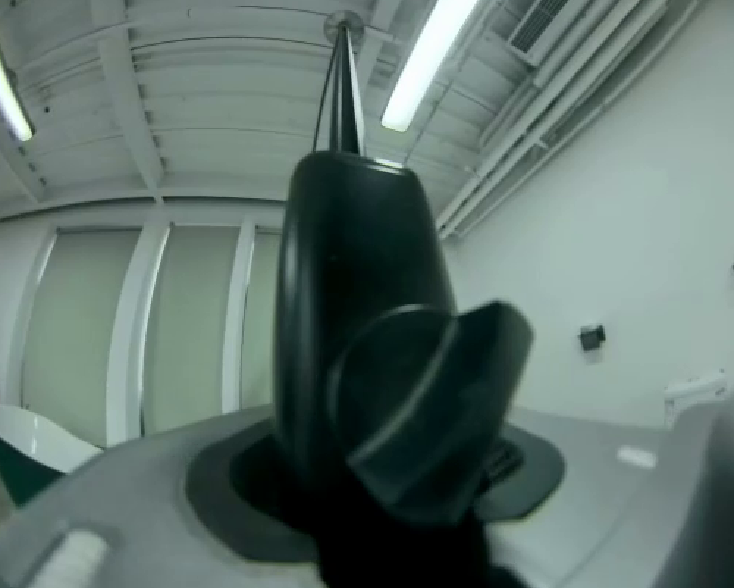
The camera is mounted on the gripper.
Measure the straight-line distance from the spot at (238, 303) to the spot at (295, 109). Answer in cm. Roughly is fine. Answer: 148 centimetres.
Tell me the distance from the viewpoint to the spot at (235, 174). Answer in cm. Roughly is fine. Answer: 163 centimetres.
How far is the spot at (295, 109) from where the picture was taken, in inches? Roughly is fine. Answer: 48 inches.
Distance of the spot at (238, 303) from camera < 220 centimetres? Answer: Yes.
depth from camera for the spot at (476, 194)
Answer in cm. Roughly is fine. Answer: 171 centimetres.
